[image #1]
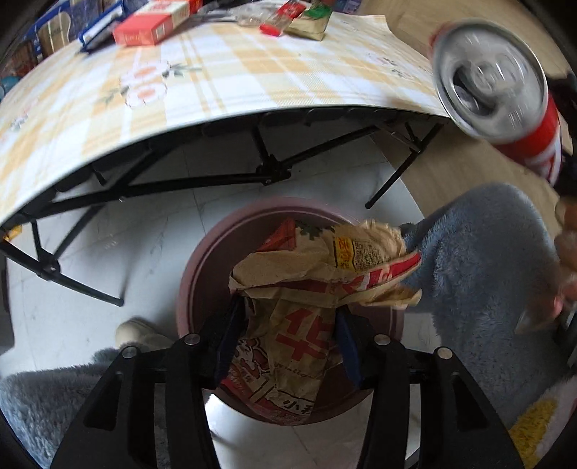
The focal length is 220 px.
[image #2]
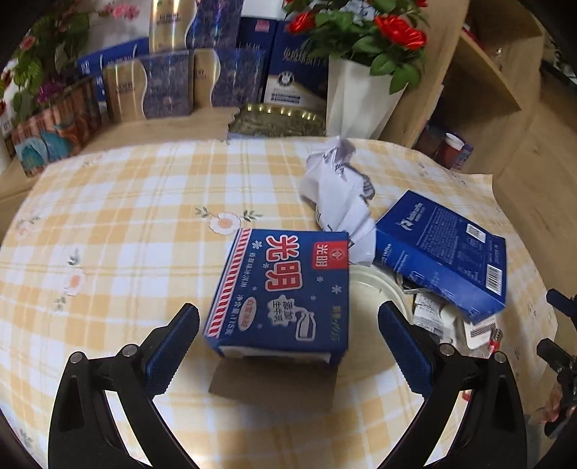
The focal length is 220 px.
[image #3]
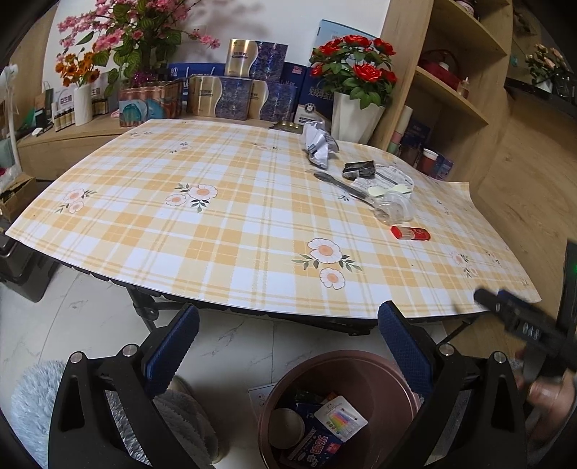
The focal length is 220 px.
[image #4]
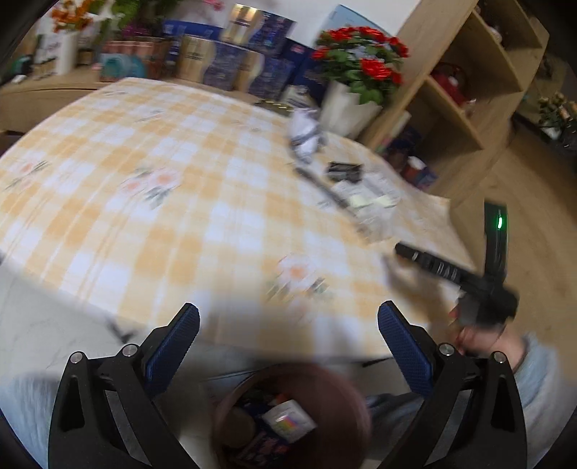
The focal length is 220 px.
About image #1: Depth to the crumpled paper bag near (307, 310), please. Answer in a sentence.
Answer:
I'd estimate 0.101 metres.
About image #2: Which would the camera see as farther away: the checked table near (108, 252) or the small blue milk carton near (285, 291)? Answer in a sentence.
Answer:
That would be the checked table.
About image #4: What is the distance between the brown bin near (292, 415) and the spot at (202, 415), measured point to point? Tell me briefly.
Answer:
About 0.255 metres, straight-line.
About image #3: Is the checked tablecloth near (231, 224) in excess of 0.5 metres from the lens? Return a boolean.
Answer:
false
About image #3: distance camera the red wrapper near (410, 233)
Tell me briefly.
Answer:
Maybe 0.304 metres.
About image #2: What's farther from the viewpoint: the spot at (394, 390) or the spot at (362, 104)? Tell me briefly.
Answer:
Farther: the spot at (362, 104)
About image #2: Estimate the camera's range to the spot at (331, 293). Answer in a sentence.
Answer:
The depth is 0.119 metres.
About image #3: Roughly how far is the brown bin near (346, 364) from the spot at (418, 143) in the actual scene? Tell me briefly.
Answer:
1.013 metres
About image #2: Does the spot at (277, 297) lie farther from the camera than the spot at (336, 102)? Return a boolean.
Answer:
false
